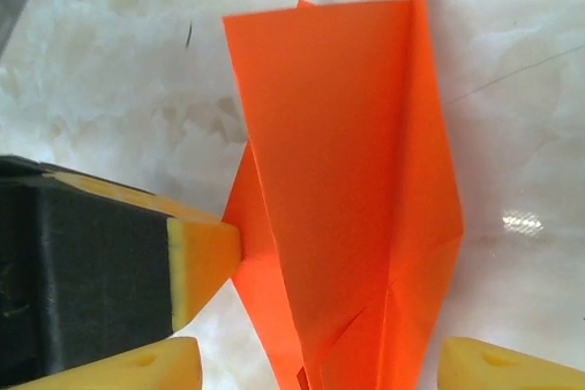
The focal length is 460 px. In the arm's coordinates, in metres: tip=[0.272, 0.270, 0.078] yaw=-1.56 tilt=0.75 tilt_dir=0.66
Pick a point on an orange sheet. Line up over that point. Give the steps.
Orange sheet: at (344, 208)
Where the gripper would land: (412, 316)
Gap right in the image ≈ -0.014 m
Gap up in the image ≈ 0.034 m
Image right, in the arm's axes = (cos(yaw), sin(yaw)) = (cos(-1.56), sin(-1.56)) = (0.011, -1.000)
Image up, in the arm's axes = (-sin(yaw), cos(yaw)) = (1.000, 0.011)
Move = gap right × image right + gap up × image up = -0.014 × (0.011, -1.000) + 0.034 × (1.000, 0.011) = (0.034, 0.014) m
Target = tip + move = (0.272, 0.270) + (0.034, 0.014) = (0.306, 0.284) m
Length of the move = √(0.034² + 0.014²) = 0.037 m
Already lined up (within 0.02 m)? 0.037 ≥ 0.02, so no
